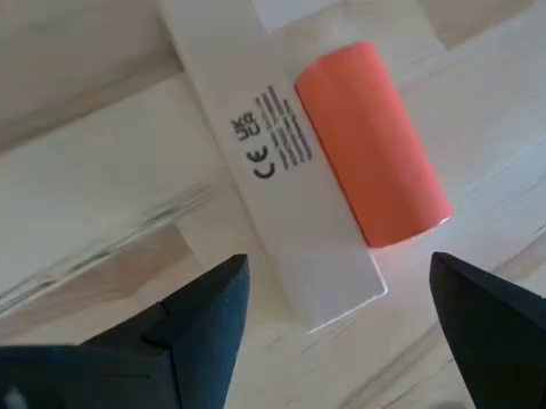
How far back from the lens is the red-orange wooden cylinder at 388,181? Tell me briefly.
Roughly 117 millimeters.
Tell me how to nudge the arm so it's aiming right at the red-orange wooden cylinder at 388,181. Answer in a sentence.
Go 15 millimeters to the right and 22 millimeters up.
